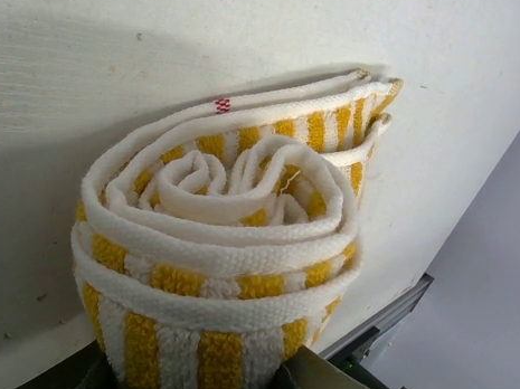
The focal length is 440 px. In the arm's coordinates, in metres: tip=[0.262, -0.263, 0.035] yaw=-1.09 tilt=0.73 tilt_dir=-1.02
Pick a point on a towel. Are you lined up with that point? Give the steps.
Towel: at (216, 249)
Going straight down, the gripper lands at: (155, 264)
Error right in the image ≈ -0.013 m, ignoring height (the point only appears right of the landing spot because of the viewpoint)
Error up in the image ≈ 0.057 m
Image right, in the arm's axes = (cos(yaw), sin(yaw)) = (cos(-1.09), sin(-1.09)) = (0.462, -0.887)
Image up, in the arm's axes = (-sin(yaw), cos(yaw)) = (0.887, 0.462)
Move = error right × image right + error up × image up = -0.013 × (0.462, -0.887) + 0.057 × (0.887, 0.462) = (0.045, 0.038) m
Goal = tip + move = (0.262, -0.263) + (0.045, 0.038) = (0.307, -0.225) m
Distance to move = √(0.045² + 0.038²) = 0.059 m
Lined up (within 0.02 m)? 0.059 ≥ 0.02, so no
